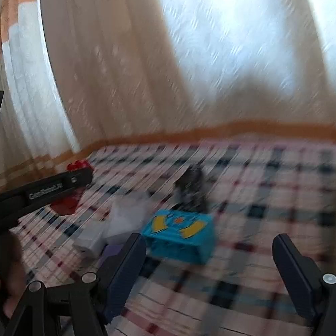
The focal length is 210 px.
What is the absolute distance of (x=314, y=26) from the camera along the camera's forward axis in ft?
0.65

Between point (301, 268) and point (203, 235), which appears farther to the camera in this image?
point (203, 235)

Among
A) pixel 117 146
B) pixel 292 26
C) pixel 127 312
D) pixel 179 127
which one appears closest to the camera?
pixel 127 312

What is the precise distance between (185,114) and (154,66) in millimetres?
121

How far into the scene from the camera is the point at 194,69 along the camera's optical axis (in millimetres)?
349

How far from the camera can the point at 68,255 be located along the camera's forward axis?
241 millimetres

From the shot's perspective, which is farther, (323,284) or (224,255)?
(224,255)

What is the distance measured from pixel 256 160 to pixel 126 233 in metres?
0.23

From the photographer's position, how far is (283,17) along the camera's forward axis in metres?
0.22

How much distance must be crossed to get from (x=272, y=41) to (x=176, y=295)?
0.37m

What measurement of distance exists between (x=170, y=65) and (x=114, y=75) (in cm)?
17.5

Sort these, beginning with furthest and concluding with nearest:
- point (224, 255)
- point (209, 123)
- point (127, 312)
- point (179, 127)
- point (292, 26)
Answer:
point (179, 127) > point (209, 123) > point (292, 26) > point (224, 255) > point (127, 312)

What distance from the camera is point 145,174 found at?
38.0cm

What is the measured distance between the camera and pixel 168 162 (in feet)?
1.32

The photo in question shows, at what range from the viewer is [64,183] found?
0.479ft

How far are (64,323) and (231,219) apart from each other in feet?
0.73

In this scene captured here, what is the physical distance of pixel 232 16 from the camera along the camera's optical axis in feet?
0.96

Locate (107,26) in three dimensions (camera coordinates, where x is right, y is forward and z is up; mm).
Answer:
(-162, 391, 334)

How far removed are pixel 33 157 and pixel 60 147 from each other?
0.39m

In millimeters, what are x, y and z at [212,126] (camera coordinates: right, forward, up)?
(89, 407, 86)

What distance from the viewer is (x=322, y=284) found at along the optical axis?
0.05 meters

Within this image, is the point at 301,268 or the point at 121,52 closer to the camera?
the point at 301,268

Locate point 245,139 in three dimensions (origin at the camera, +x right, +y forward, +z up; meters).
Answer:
(0.154, 0.392, 0.059)
